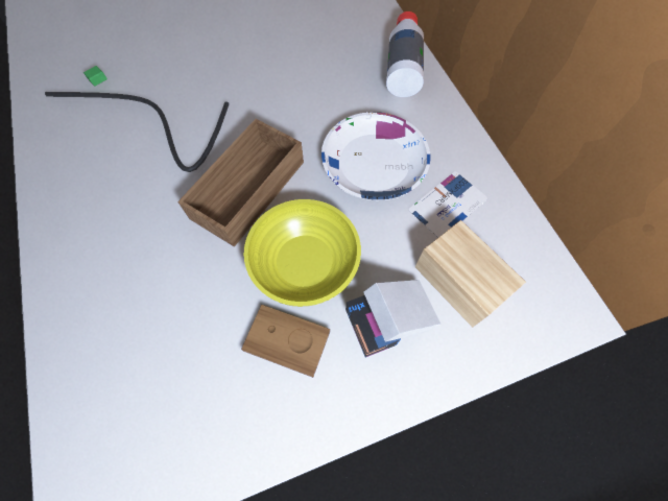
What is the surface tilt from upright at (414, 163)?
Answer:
60 degrees.
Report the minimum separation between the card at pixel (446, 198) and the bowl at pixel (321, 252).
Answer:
84 millimeters.
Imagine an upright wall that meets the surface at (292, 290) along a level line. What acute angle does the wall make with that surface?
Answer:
55 degrees.
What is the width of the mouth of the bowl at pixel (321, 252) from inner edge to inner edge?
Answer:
116 millimeters.
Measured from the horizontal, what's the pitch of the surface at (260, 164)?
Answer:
0 degrees.
